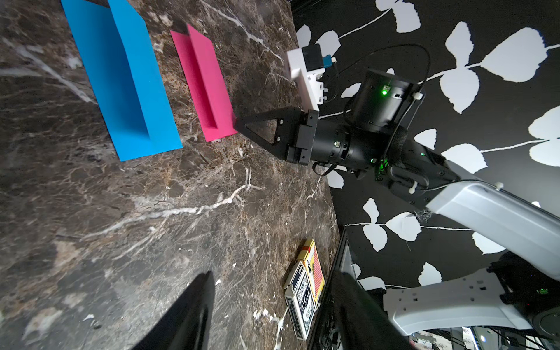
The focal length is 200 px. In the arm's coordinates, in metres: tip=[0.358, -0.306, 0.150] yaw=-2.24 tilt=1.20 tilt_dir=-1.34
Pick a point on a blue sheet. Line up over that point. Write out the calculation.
Blue sheet: at (109, 32)
Spot straight below the gripper: (139, 267)
Gap right in the picture ≈ -0.065 m
Gap up in the picture ≈ 0.174 m
Picture right, in the arm's axes = (cos(yaw), sin(yaw)) = (cos(-2.24), sin(-2.24)) = (-0.620, -0.784)
Picture up, in the arm's axes = (-sin(yaw), cos(yaw)) = (0.784, -0.620)
Move = gap right * picture right + gap up * picture up = -0.065 * (-0.620, -0.784) + 0.174 * (0.784, -0.620) = (0.177, -0.057) m
Goal = tip + move = (0.358, -0.306) + (0.177, -0.057) = (0.535, -0.363) m
Length of the move = sqrt(0.177^2 + (-0.057)^2) = 0.186 m
Lined up before the move (within 0.02 m)? 0.186 >= 0.02, so no
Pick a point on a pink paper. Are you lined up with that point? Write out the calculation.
Pink paper: at (193, 45)
Spot straight below the gripper: (139, 267)
Gap right in the picture ≈ 0.001 m
Gap up in the picture ≈ 0.218 m
Picture right, in the arm's axes = (cos(yaw), sin(yaw)) = (cos(-2.24), sin(-2.24)) = (-0.620, -0.784)
Picture up, in the arm's axes = (-sin(yaw), cos(yaw)) = (0.784, -0.620)
Move = gap right * picture right + gap up * picture up = 0.001 * (-0.620, -0.784) + 0.218 * (0.784, -0.620) = (0.170, -0.136) m
Goal = tip + move = (0.358, -0.306) + (0.170, -0.136) = (0.528, -0.442) m
Length of the move = sqrt(0.170^2 + (-0.136)^2) = 0.218 m
Lined up (within 0.02 m)? 0.218 >= 0.02, so no
